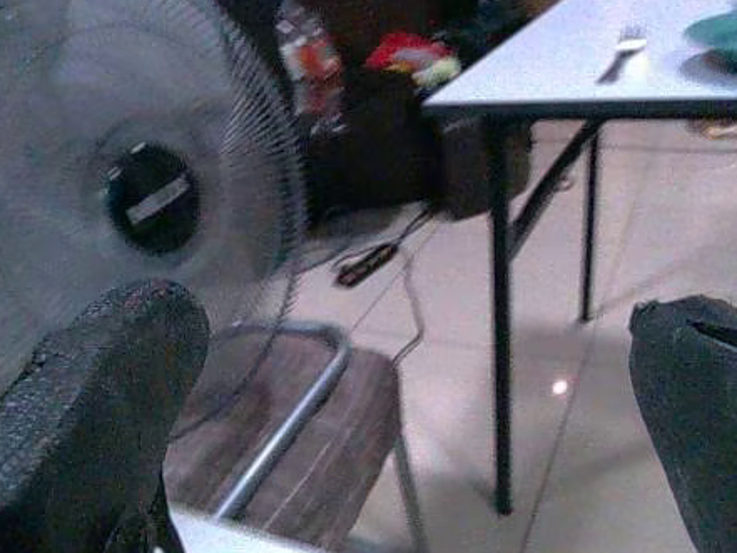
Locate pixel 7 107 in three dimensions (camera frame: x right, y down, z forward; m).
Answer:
(-0.266, -0.124, 0.491)

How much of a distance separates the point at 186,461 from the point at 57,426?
0.716 metres

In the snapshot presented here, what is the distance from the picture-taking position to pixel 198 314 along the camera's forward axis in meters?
0.100

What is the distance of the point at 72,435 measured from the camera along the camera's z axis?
0.064 meters

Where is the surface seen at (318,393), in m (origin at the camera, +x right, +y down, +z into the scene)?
(-0.058, 0.137, 0.795)

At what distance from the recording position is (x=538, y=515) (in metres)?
1.056

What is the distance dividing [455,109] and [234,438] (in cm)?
44.1

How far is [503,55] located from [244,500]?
0.643 metres

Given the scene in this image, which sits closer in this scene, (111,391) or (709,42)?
(111,391)

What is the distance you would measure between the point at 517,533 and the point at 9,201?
0.852 m

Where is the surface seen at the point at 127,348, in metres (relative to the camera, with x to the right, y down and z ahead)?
(-0.027, 0.008, 0.077)

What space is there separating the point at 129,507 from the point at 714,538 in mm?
67

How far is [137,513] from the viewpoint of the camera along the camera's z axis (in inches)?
3.01

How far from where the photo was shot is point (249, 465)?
0.718 m

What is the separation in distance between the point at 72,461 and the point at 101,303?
0.030 meters

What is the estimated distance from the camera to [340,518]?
2.498ft

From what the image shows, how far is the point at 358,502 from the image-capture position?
79.3 cm

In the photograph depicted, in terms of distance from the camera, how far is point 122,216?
52.1 centimetres

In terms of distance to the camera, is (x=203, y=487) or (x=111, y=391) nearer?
(x=111, y=391)

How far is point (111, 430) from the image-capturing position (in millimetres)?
70
